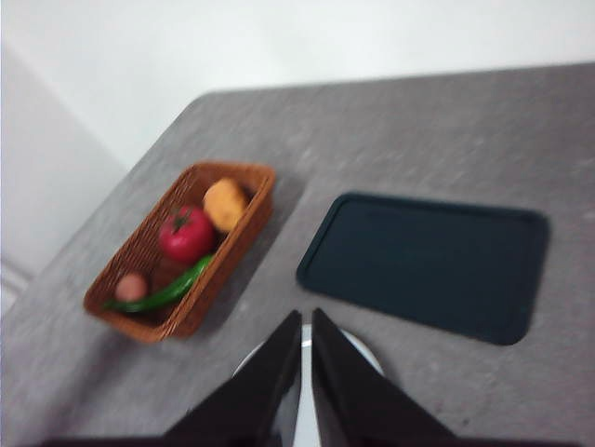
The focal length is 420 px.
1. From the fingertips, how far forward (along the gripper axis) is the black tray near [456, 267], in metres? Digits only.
0.310
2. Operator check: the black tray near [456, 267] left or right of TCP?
right
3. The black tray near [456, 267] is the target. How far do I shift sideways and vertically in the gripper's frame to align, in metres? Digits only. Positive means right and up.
0.167, -0.143
